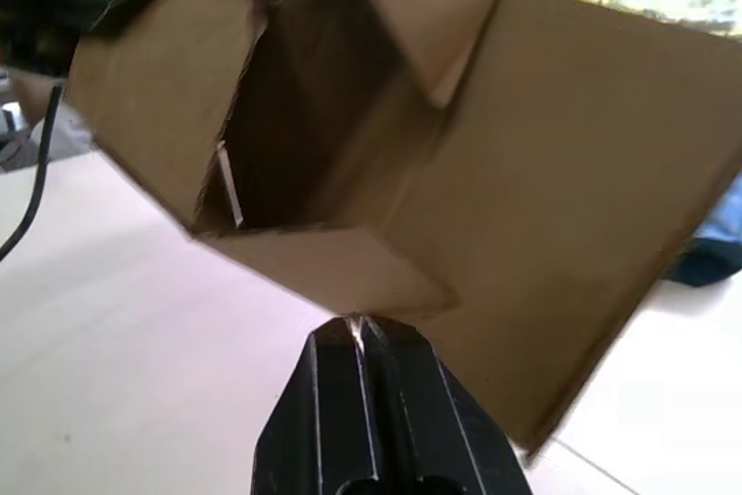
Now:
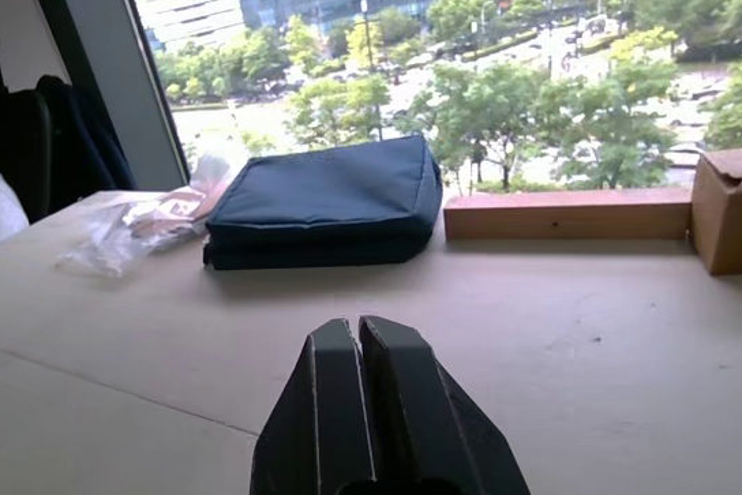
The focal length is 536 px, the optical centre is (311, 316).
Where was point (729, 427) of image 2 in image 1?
out of view
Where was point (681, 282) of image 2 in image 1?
out of view
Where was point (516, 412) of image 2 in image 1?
out of view
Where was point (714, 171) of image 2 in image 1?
out of view
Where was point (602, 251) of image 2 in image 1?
out of view
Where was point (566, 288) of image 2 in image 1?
out of view
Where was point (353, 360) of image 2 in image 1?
on the gripper
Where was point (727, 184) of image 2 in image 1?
out of view
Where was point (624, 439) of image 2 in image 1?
out of view
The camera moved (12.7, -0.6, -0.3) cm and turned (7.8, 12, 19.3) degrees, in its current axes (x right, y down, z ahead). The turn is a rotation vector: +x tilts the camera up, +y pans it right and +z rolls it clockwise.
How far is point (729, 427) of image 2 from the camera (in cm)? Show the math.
Same point in image 1: out of view, so can't triangulate
Estimated depth ≈ 24.7 cm
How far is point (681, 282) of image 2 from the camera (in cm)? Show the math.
Same point in image 1: out of view, so can't triangulate
Estimated depth ≈ 34.9 cm
